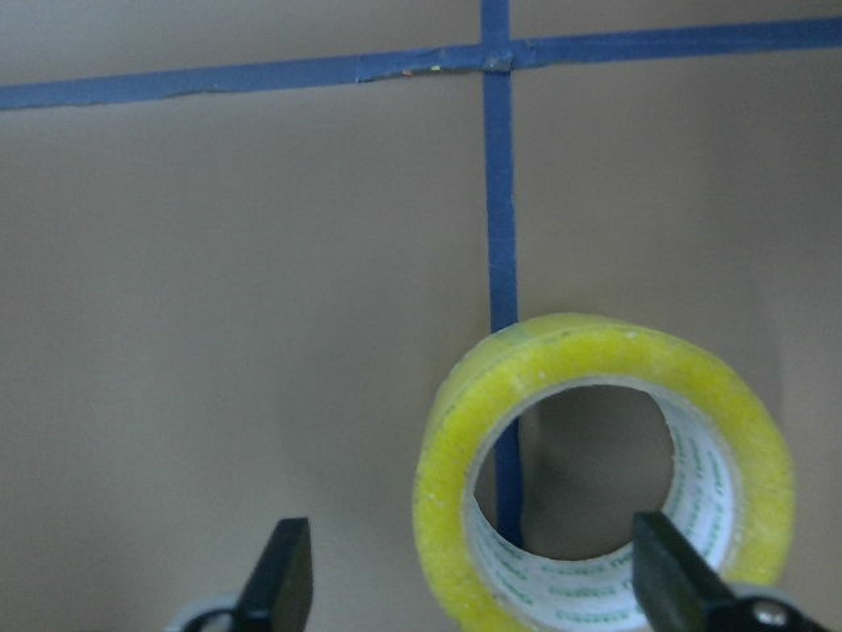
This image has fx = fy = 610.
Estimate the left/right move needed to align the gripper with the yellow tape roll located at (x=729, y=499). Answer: Something like 78mm to the right.
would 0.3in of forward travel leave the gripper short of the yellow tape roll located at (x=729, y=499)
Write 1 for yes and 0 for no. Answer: 1
